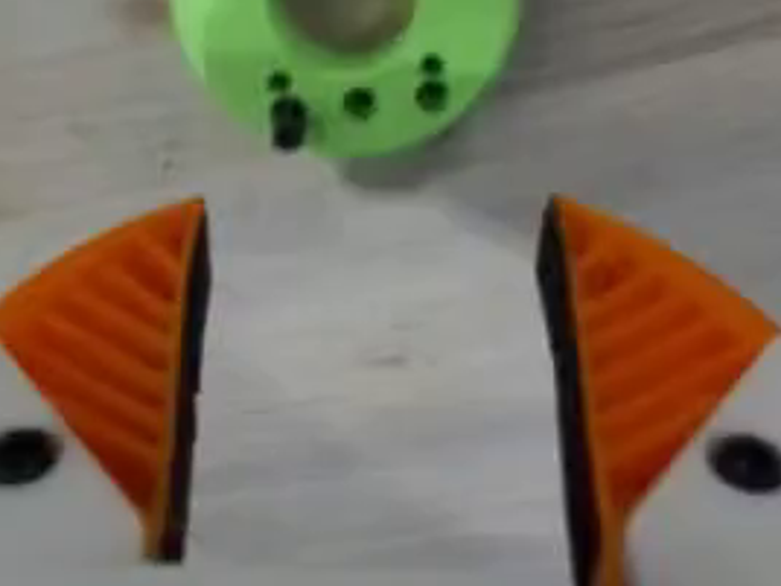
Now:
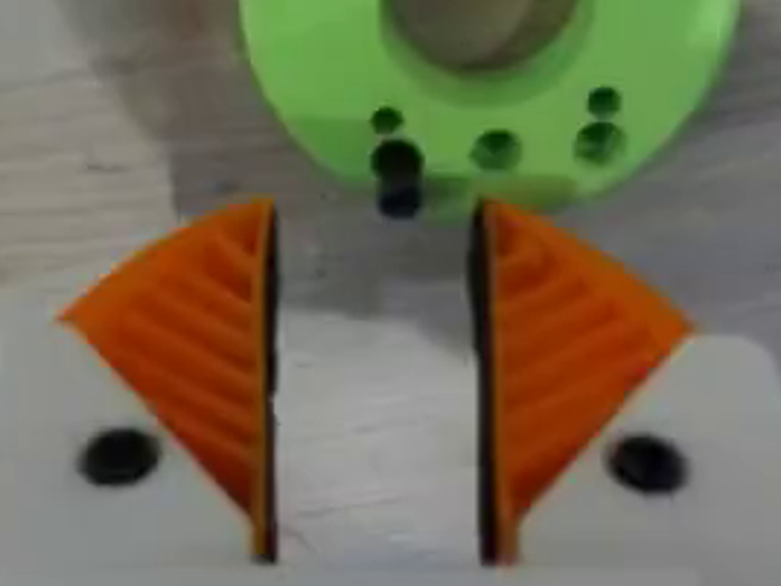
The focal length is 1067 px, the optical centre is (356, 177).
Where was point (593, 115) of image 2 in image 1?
[426, 74]
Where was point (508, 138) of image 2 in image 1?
[367, 93]
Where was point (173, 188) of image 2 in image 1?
[134, 144]
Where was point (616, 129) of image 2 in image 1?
[443, 84]
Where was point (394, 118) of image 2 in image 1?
[284, 80]
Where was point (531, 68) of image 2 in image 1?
[386, 46]
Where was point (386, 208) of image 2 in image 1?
[279, 143]
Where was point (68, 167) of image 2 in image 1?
[56, 129]
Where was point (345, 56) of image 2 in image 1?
[246, 36]
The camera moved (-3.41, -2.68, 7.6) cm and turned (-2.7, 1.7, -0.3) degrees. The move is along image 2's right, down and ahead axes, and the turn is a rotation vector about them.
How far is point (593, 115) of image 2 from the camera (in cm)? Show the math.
In image 1: (426, 74)
Lens distortion: small
Without the rotation = (426, 74) rotated by (2.7, -1.7, 0.3) degrees = (395, 23)
Shift in x = 395 - 593 = -198 px
Pixels from centre = 395 - 356 = 39 px
Depth = (focal length × move right - pixels from centre × move ahead) / shift = (1067 × (-3.41) - 39 × 7.6) / (-198) = (-3638.47 - 296.4) / (-198) = -3934.87 / (-198) = 19.9 cm
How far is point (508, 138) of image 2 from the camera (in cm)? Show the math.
In image 1: (367, 93)
Lens distortion: small
Without the rotation = (367, 93) rotated by (2.7, -1.7, 0.3) degrees = (336, 42)
Shift in x = 336 - 508 = -172 px
Pixels from centre = 336 - 356 = -20 px
Depth = (focal length × move right - pixels from centre × move ahead) / shift = (1067 × (-3.41) - (-20) × 7.6) / (-172) = (-3638.47 - (-152)) / (-172) = -3486.47 / (-172) = 20.3 cm
